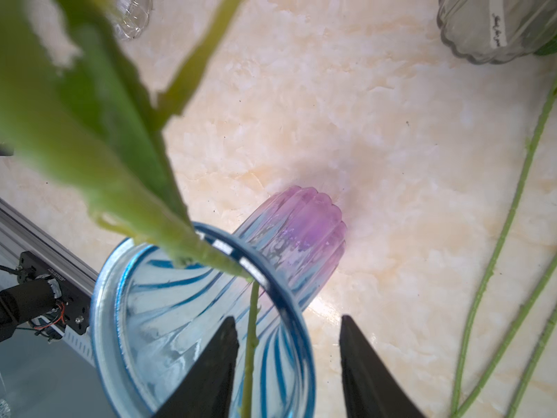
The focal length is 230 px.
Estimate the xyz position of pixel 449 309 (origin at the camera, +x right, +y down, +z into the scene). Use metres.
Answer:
(0.192, 0.104, 0.258)

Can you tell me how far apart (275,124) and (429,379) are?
340mm

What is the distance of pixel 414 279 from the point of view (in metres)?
0.266

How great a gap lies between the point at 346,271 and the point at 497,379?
0.616 feet

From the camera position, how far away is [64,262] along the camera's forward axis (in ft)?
1.514

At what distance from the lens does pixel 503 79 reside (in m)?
0.216

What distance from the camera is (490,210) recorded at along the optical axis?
23.3cm

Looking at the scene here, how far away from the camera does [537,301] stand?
0.230 metres

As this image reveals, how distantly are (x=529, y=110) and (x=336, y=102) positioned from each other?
0.185m

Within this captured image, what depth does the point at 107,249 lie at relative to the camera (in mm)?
422

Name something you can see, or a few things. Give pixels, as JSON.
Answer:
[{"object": "thin green stem", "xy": [249, 343]}]

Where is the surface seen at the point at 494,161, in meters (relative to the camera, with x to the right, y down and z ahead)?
(0.220, -0.045, 0.227)

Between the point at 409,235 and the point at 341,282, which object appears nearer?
the point at 409,235

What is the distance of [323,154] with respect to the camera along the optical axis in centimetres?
28.1

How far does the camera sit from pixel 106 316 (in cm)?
11.5

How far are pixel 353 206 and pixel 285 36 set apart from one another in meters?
0.209

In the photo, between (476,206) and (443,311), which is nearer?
(476,206)
